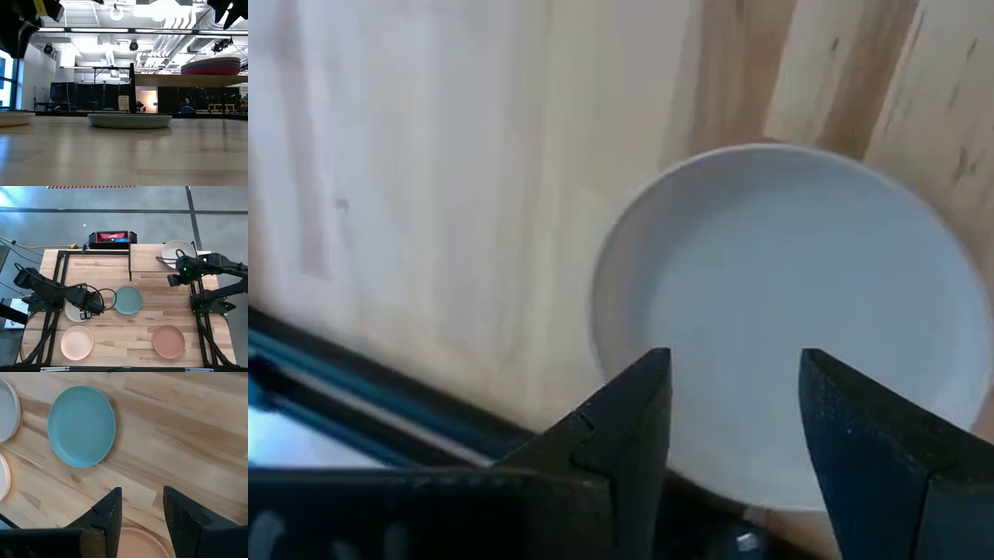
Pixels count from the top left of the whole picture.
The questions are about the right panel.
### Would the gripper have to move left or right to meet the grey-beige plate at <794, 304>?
Right

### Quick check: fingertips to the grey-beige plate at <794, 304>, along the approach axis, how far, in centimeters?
12.7 centimeters

